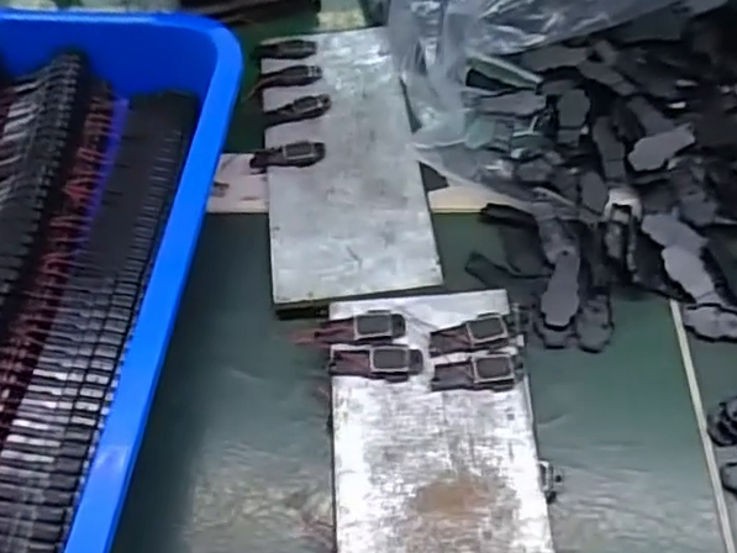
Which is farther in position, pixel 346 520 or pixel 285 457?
pixel 285 457

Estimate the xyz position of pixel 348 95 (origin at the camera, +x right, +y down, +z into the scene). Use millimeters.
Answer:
(-11, -103, 427)

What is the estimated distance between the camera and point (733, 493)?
0.988 feet

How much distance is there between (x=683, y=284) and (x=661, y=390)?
5.3cm

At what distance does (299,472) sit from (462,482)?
68 millimetres

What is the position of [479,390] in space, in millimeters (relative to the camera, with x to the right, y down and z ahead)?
(46, 47, 309)

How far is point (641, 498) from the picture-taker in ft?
0.988

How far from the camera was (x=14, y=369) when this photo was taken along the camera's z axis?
0.320 meters

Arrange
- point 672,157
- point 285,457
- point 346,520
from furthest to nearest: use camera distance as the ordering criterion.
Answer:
point 672,157
point 285,457
point 346,520

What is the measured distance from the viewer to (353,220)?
0.373m

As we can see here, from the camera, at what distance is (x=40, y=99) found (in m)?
0.395

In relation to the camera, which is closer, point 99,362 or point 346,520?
point 346,520

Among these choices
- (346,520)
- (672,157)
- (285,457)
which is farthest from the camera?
(672,157)

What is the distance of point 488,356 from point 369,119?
16.4cm

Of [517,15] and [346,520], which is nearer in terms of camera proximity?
[346,520]

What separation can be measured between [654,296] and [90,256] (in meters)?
0.267

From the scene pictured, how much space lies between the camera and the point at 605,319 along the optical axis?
346 millimetres

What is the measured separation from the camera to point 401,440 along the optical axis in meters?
0.299

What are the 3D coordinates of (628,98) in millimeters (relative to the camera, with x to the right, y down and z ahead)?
(137, -94, 397)

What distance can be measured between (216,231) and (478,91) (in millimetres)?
167

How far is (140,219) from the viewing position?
368 mm

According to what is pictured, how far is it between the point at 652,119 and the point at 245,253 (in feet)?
0.725

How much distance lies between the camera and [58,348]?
1.063ft
